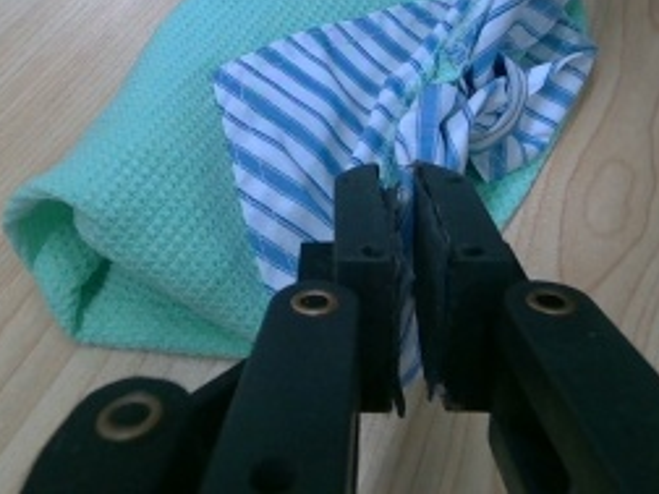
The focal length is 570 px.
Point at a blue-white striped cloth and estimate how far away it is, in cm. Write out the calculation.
Position in the image: (440, 82)
Edge pixels: (238, 189), (564, 12)
Span in the image = sqrt((564 - 238)**2 + (189 - 12)**2) = 371 px
Physical span ~ 9.9 cm
Depth = focal length * physical span / span in the image = 570 * 9.9 / 371 = 15.2 cm
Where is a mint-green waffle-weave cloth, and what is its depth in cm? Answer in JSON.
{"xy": [124, 226], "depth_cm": 13.1}
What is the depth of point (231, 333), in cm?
13.9
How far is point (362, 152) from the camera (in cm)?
14.5
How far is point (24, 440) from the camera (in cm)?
13.5
